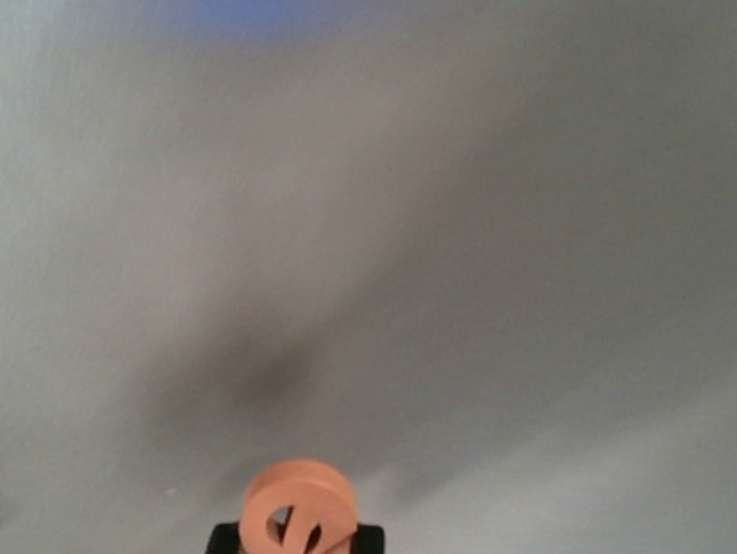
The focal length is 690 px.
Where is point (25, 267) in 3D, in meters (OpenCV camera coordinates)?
(-0.074, -0.002, 0.146)

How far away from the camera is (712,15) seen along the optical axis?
5.79 inches

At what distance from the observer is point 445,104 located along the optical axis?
14.6 centimetres

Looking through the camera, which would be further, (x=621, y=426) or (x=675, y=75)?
(x=621, y=426)

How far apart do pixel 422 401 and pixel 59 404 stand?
0.087m

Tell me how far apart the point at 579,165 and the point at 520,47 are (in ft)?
0.096

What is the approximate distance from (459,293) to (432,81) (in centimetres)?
4.9

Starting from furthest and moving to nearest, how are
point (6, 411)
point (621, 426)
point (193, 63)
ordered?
1. point (621, 426)
2. point (6, 411)
3. point (193, 63)

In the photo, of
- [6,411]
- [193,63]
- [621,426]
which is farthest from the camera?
[621,426]

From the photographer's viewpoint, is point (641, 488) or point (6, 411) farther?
point (641, 488)

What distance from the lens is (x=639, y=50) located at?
0.148 metres

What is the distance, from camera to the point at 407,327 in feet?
0.538

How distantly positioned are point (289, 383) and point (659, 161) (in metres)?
0.099

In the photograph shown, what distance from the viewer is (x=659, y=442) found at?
18.8cm

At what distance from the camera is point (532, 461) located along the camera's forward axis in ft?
0.606

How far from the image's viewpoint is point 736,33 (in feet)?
0.489

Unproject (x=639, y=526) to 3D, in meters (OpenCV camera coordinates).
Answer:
(0.079, 0.073, 0.199)

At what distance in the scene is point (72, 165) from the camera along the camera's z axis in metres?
0.140

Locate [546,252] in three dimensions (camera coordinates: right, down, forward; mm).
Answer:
(41, -5, 162)

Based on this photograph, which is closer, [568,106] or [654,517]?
[568,106]

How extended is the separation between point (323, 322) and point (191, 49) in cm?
6.5

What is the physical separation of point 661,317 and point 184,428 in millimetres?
121

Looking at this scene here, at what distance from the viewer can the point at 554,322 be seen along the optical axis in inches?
6.67
